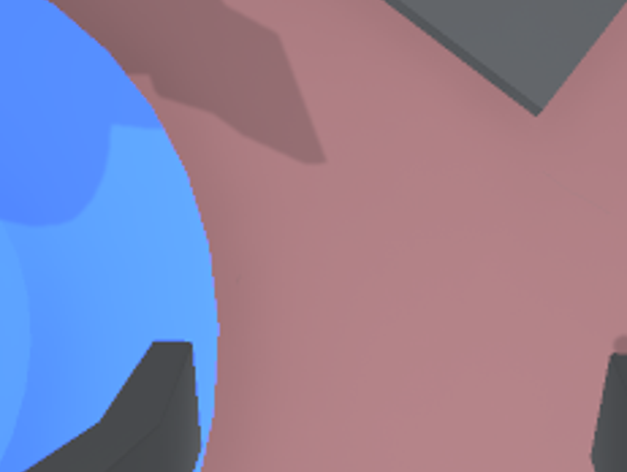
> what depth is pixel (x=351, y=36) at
182 mm.
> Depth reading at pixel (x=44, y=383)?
167 mm.
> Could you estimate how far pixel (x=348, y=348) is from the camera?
172 mm.
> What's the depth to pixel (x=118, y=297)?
163 mm.
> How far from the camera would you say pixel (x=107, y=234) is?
165 mm.
